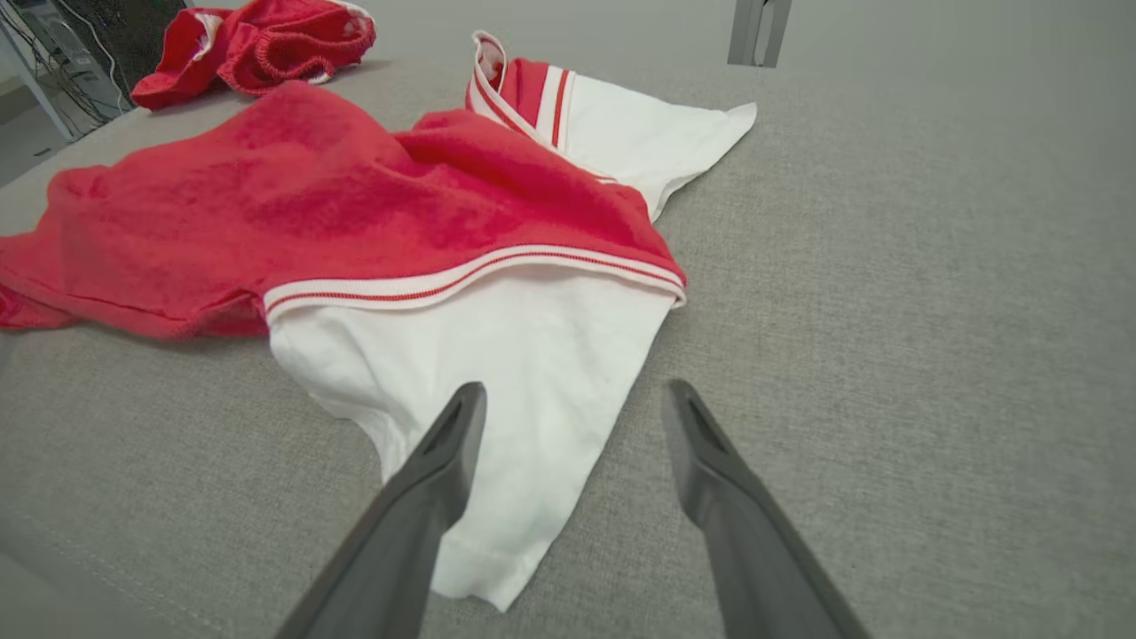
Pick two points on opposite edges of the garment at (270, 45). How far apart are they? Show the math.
Actual span ≈ 19.7 cm
Opposite edges: (160, 60), (374, 31)
Span in the image = √((374 - 160)² + (60 - 31)²) = 216 px
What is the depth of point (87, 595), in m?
0.146
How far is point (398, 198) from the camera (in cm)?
18.1
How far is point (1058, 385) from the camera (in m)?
0.150
